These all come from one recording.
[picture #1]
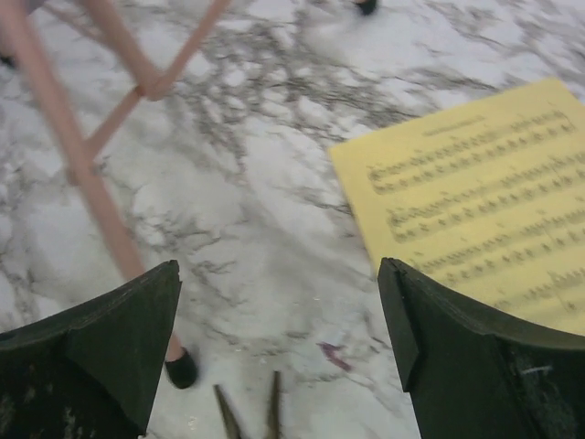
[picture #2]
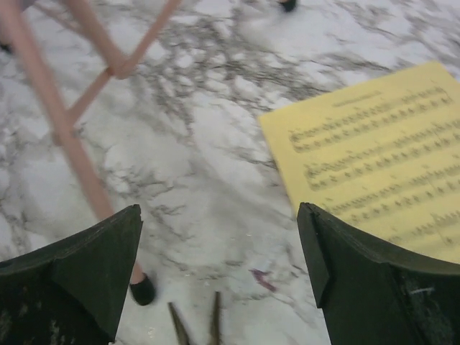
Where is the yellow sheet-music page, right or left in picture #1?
right
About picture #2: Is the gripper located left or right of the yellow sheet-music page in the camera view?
left
